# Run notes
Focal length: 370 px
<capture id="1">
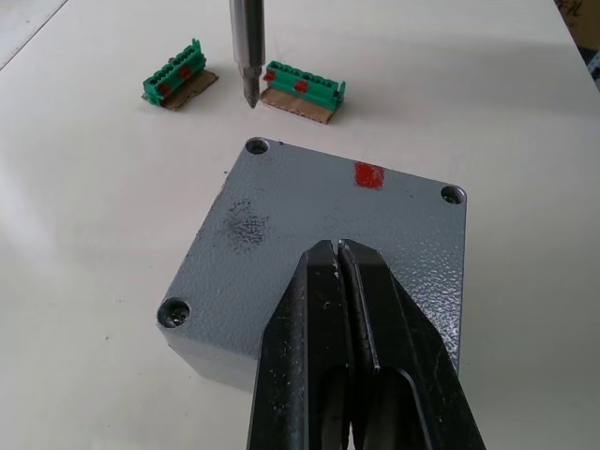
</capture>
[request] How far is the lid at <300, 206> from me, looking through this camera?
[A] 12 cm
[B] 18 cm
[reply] A
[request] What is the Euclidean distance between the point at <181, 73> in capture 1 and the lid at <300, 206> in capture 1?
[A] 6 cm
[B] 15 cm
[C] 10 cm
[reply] B
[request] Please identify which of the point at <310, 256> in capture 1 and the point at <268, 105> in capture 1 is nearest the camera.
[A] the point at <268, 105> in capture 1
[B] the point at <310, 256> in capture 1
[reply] B
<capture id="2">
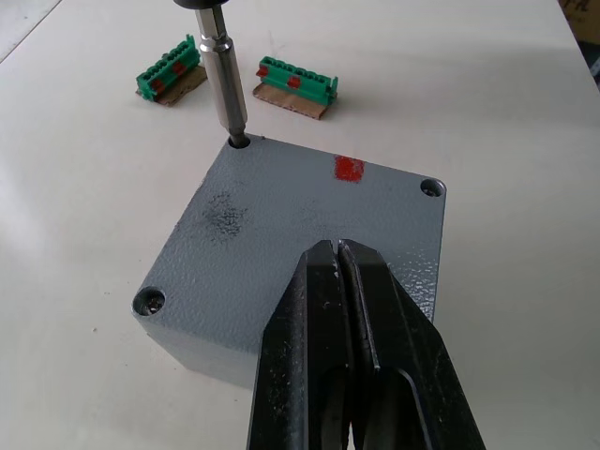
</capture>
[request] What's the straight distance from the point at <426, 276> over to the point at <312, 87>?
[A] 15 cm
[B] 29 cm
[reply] A
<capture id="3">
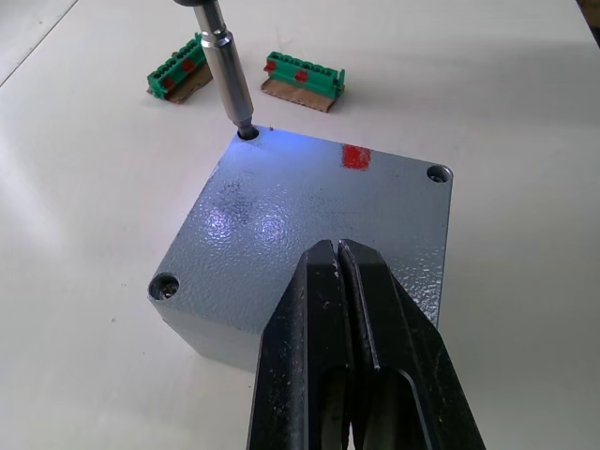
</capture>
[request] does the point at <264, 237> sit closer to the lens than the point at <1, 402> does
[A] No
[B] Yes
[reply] B
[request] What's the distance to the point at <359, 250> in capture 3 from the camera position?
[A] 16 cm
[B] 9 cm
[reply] B
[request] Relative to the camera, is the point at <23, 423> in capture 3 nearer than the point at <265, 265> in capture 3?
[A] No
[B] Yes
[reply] A
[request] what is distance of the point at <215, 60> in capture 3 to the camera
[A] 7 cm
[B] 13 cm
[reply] B
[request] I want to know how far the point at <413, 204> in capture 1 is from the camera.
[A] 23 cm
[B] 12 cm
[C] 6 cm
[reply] B
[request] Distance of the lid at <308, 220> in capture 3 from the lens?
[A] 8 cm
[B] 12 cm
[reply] B
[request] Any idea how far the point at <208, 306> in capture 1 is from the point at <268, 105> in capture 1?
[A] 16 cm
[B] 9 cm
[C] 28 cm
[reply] A
